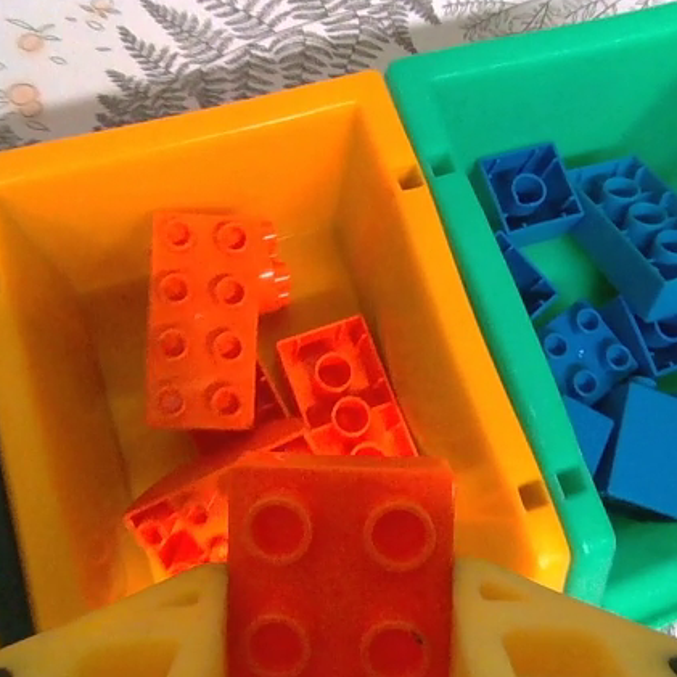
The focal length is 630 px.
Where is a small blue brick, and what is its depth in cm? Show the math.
Position in the image: (586, 356)
Edge pixels: (554, 320), (610, 389)
Apparent span = √((610 − 554)² + (389 − 320)²) = 89 px
True span ≈ 3.0 cm
Depth = focal length × true span ÷ apparent span = 630 × 3.0 ÷ 89 = 21.2 cm
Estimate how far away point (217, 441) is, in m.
0.20
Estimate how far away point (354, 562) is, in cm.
7.8
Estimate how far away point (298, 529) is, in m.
0.08
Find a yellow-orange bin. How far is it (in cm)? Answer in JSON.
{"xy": [50, 219], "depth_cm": 17.6}
